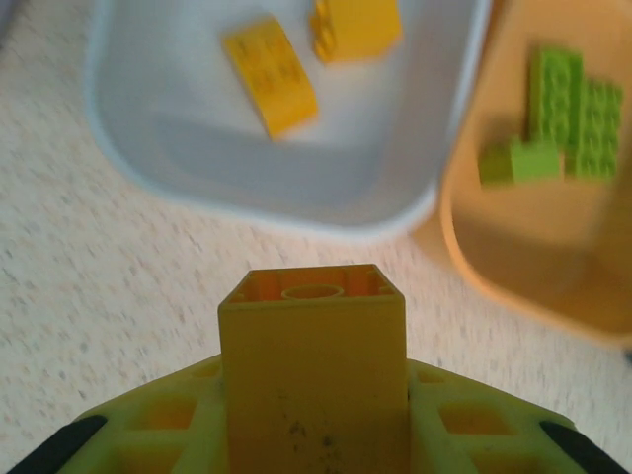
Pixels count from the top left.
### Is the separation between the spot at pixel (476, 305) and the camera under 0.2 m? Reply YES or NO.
NO

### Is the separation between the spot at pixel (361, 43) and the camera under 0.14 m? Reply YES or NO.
NO

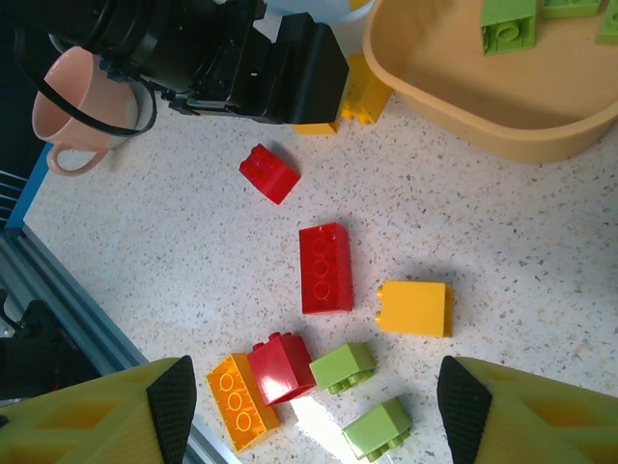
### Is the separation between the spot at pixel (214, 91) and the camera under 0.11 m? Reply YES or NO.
NO

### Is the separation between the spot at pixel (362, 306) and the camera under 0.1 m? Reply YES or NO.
NO

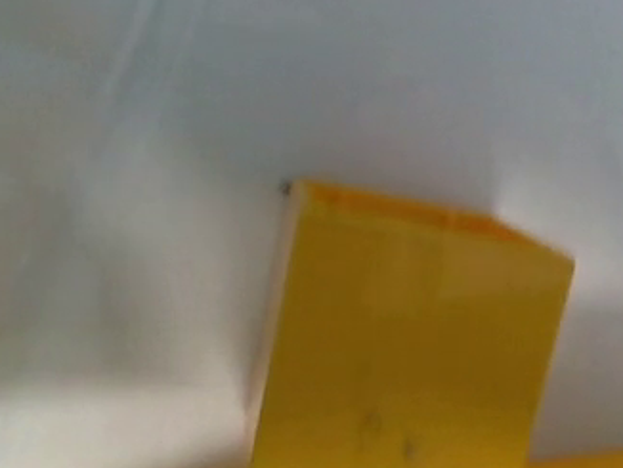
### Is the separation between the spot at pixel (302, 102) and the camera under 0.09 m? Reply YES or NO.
NO

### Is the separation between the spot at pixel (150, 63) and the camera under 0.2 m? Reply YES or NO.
YES

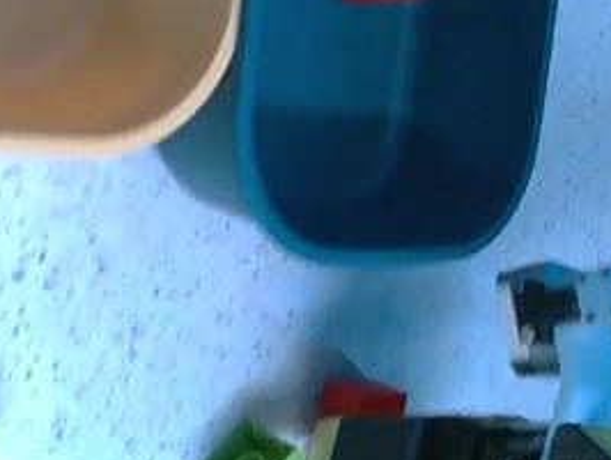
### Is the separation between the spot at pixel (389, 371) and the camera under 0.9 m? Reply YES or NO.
YES

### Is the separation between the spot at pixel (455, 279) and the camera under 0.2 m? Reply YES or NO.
NO

